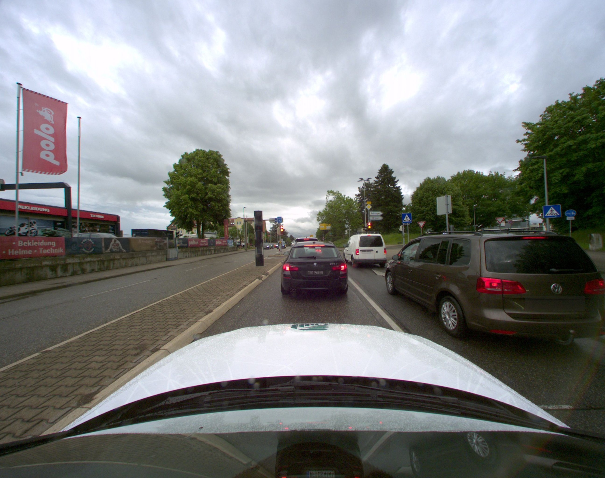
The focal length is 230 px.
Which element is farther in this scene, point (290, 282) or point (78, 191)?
point (78, 191)

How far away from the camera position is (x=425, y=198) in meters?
50.8

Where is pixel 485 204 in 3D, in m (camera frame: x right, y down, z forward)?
(56.41, -10.43, 71.26)

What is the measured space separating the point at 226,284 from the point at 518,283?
6.84 m

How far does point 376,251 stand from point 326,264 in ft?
22.3

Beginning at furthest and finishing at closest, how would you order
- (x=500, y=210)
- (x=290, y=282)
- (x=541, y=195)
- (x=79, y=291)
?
(x=500, y=210)
(x=541, y=195)
(x=79, y=291)
(x=290, y=282)

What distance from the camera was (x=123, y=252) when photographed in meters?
16.0

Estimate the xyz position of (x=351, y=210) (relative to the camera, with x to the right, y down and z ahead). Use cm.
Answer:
(1111, -660, 5572)

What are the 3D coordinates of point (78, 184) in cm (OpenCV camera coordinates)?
(-1348, -306, 1335)

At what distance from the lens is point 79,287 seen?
928cm

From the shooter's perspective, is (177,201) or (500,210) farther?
(500,210)

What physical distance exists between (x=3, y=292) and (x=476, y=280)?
567 inches

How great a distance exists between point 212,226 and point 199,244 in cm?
1815

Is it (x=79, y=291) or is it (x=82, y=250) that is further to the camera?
(x=82, y=250)

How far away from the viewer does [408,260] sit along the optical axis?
561cm

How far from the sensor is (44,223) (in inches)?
1004

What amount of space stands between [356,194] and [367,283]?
7410cm

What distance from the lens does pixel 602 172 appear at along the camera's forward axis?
772 inches

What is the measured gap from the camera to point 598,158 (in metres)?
19.2

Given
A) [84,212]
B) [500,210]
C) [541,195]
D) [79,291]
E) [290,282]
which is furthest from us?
[500,210]

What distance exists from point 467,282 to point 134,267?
18796mm

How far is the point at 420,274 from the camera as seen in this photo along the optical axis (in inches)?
175

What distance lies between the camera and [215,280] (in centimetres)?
804
